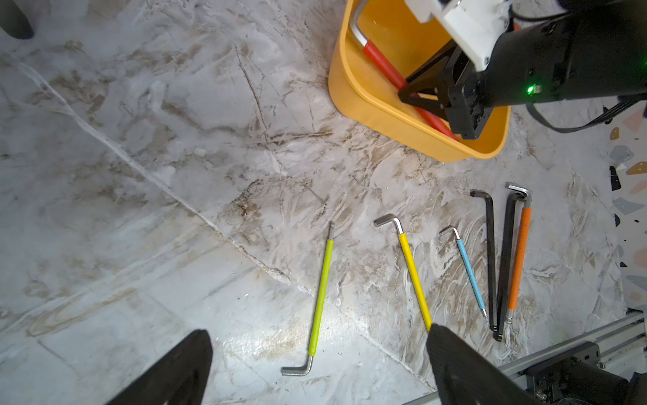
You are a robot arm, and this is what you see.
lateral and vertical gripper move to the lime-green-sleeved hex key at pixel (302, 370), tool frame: left 2.0 centimeters / down 17.4 centimeters
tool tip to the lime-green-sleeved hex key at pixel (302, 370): 19.7 centimeters
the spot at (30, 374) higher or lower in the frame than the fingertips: lower
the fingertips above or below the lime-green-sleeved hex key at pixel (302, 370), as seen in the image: above
